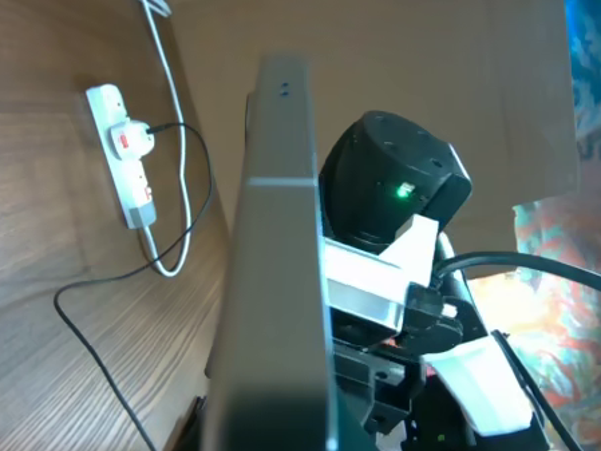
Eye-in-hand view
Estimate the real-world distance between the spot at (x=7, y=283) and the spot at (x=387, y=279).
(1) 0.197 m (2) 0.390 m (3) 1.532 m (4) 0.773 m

2

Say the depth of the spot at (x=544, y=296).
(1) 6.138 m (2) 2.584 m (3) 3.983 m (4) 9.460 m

2

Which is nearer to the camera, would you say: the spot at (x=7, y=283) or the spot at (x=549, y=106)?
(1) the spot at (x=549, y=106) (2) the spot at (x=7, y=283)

2

